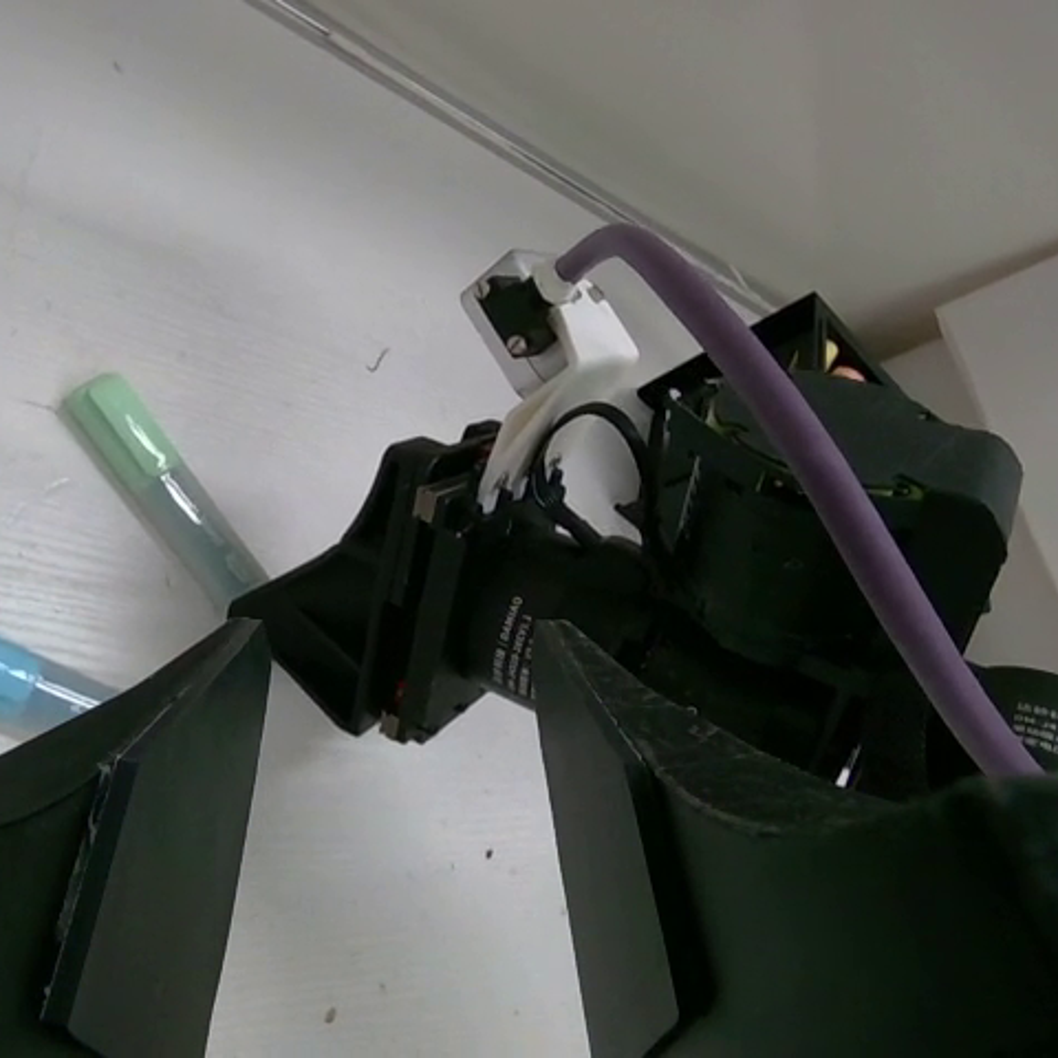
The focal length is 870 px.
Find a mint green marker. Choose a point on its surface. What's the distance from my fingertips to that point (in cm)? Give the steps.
Where the fingertips would meet: pixel (397, 635), depth ≈ 14.9 cm
Mint green marker: pixel (104, 408), depth ≈ 32.9 cm
Forward = object depth − fingertip depth = 32.9 − 14.9 = 18.0 cm
Right of the fingertips ≈ -11.9 cm
Down from the fingertips ≈ -6.7 cm
Total distance = √(forward² + right² + down²) = √(18.0² + (-11.9)² + (-6.7)²) = 22.6 cm
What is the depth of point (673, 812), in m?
0.068
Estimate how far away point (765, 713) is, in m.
0.216
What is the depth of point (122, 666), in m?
0.312
